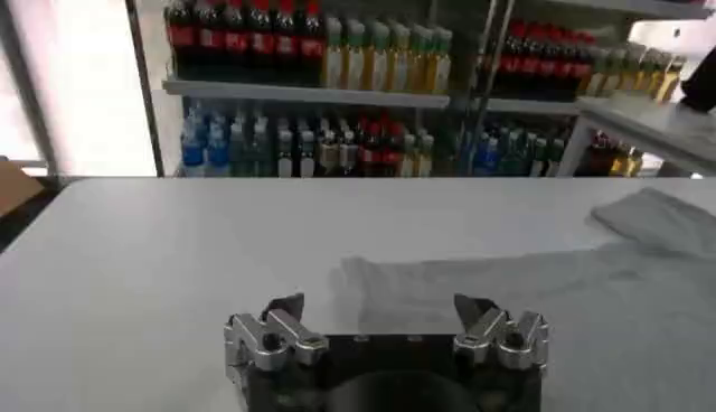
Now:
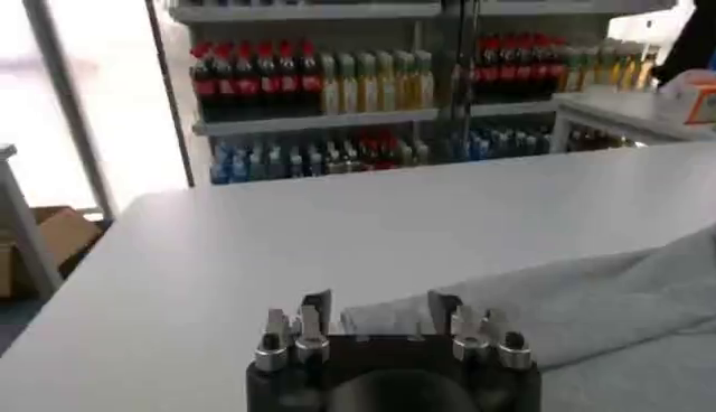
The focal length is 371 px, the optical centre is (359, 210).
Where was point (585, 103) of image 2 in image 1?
[617, 112]
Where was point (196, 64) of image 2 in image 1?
[173, 4]
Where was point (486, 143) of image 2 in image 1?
[494, 141]
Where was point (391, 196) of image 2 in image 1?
[435, 221]
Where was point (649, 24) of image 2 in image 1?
[677, 32]
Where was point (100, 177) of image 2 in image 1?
[45, 126]
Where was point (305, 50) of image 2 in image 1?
[309, 7]
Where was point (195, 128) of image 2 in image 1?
[166, 84]
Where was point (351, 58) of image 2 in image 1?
[361, 25]
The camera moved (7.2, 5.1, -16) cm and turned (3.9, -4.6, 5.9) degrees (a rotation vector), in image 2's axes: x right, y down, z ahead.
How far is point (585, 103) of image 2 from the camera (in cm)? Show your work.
Match in image 1: (617, 112)
Lens distortion: small
Corrected for the turn = (617, 112) rotated by (-3.9, 4.6, -5.9) degrees = (647, 105)
Parallax in x = 647 - 585 = 62 px
Pixels from centre = 647 - 359 = 288 px
Depth = (focal length * move right - pixels from centre * move ahead) / parallax = (371 * 7.2 - 288 * (-16)) / 62 = (2671.2 - (-4608)) / 62 = 7279.2 / 62 = 117.4 cm
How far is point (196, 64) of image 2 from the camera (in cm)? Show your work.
Match in image 1: (173, 4)
Lens distortion: small
Corrected for the turn = (173, 4) rotated by (-3.9, 4.6, -5.9) degrees = (197, 60)
Parallax in y = 60 - 64 = -4 px, too small to triangulate
Estimated depth ~ 122.4 cm
